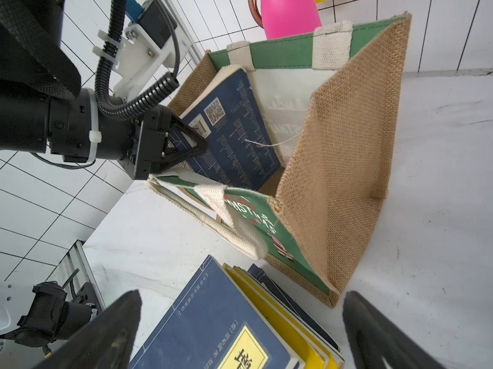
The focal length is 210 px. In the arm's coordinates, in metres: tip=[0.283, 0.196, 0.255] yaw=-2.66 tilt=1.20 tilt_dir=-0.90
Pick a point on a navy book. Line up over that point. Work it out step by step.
Navy book: at (235, 137)
Spot straight below the gripper: (303, 335)
Error right in the image ≈ -0.050 m
Error up in the image ≈ 0.226 m
Image right, in the arm's axes = (cos(yaw), sin(yaw)) = (cos(-2.66), sin(-2.66)) = (-0.886, -0.463)
Image up, in the arm's axes = (-sin(yaw), cos(yaw)) = (0.463, -0.886)
Move = error right × image right + error up × image up = -0.050 × (-0.886, -0.463) + 0.226 × (0.463, -0.886) = (0.149, -0.177) m
Target = tip + move = (0.283, 0.196) + (0.149, -0.177) = (0.432, 0.019) m
Length of the move = √(0.149² + (-0.177)²) = 0.231 m
Lined up before moving (within 0.02 m)? 0.231 ≥ 0.02, so no
